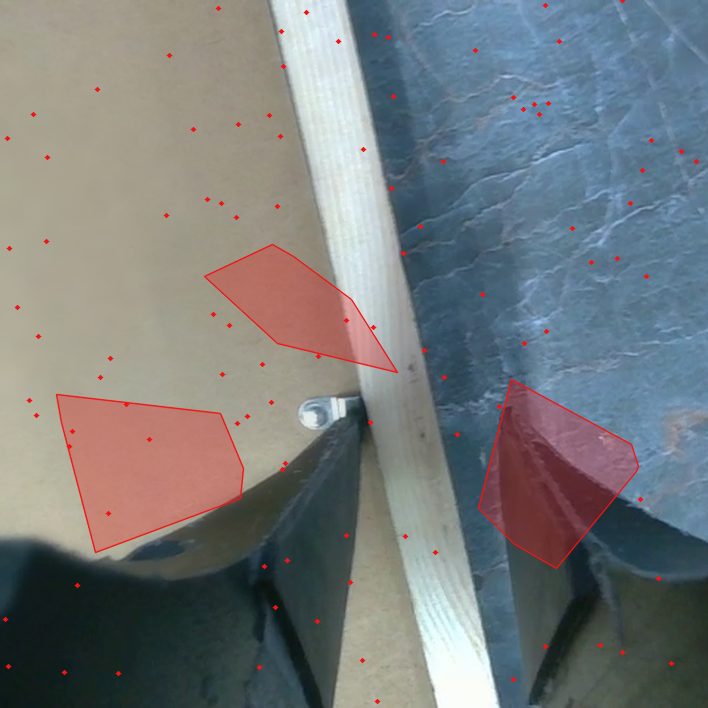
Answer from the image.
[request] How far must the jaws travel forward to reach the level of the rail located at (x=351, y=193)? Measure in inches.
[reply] 1.6 in
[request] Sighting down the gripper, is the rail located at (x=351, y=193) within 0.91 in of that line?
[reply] No
